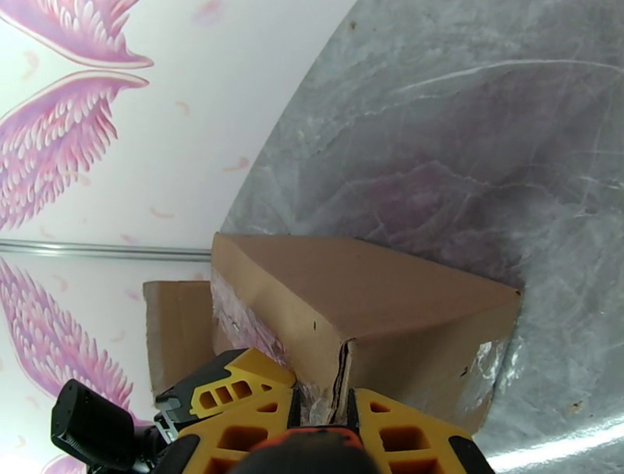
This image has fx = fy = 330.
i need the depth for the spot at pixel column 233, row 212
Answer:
around 80.5 centimetres
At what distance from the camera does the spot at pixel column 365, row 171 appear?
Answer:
around 38.5 centimetres
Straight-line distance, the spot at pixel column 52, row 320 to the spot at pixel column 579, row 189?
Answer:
around 109.5 centimetres
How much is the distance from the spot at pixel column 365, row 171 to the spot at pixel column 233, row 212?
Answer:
around 50.0 centimetres
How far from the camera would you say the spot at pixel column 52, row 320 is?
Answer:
around 65.6 centimetres
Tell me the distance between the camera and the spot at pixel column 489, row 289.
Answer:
around 20.9 centimetres
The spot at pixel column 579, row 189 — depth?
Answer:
around 17.5 centimetres
